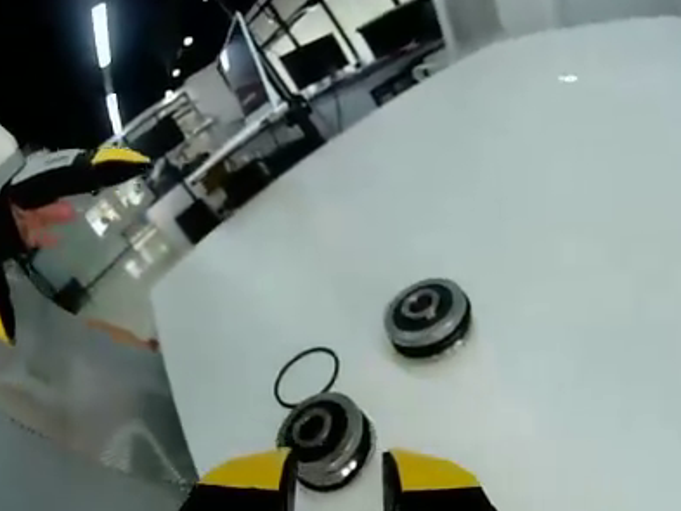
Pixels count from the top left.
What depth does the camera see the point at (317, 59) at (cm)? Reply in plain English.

The point at (317, 59) sits 254.3 centimetres from the camera.

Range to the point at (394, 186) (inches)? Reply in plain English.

In this image, the depth of the point at (394, 186) is roughly 14.3 inches.

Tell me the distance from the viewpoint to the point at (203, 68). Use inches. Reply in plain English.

The distance from the camera to the point at (203, 68) is 166.3 inches.

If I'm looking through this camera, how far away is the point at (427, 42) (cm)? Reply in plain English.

The point at (427, 42) has a depth from the camera of 206.1 centimetres.

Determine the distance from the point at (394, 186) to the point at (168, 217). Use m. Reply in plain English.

Taking depth into account, the point at (394, 186) and the point at (168, 217) are 3.818 metres apart.

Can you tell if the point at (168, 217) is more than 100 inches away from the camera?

Yes.

